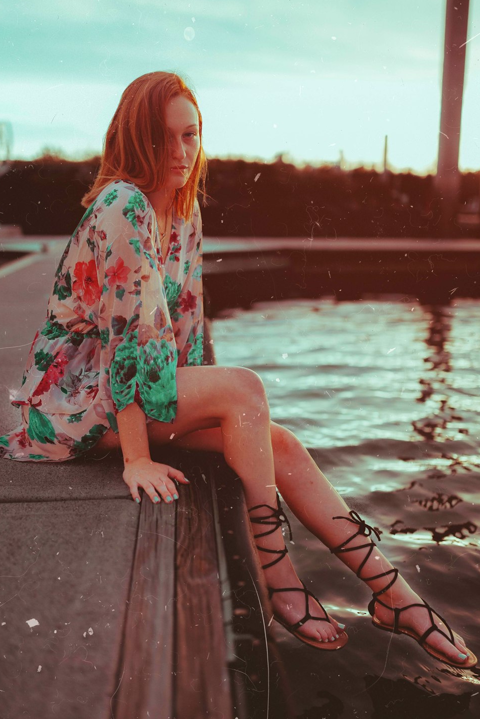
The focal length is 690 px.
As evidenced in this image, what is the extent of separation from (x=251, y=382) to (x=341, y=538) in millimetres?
473

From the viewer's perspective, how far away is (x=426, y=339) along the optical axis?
19.3ft

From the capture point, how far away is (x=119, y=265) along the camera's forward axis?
1535 millimetres

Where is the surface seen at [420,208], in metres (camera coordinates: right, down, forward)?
(3.81, -3.18, 14.53)

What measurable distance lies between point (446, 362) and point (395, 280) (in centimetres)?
431

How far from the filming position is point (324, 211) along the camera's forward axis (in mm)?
13579

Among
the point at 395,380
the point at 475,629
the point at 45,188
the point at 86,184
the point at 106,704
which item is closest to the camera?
the point at 106,704

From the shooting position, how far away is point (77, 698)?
3.37 feet

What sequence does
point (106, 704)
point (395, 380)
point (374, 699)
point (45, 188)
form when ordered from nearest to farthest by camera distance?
point (106, 704), point (374, 699), point (395, 380), point (45, 188)

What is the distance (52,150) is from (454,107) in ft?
13.7

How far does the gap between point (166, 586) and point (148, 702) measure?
213mm

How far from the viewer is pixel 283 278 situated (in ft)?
30.1

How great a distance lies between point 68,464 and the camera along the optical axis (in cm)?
168

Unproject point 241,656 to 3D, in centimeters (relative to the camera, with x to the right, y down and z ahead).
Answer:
(0, 63, 145)

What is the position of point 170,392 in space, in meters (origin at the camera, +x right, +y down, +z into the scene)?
(-0.16, 0.07, 1.55)

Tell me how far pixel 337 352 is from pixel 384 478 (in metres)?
2.41

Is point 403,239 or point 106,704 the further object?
point 403,239

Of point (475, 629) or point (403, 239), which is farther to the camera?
point (403, 239)

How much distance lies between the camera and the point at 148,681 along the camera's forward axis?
1.11 meters

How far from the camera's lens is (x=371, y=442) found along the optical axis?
136 inches

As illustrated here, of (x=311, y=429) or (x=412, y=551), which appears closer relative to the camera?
(x=412, y=551)

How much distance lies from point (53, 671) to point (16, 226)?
39.4 ft

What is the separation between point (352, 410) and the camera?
3.93m
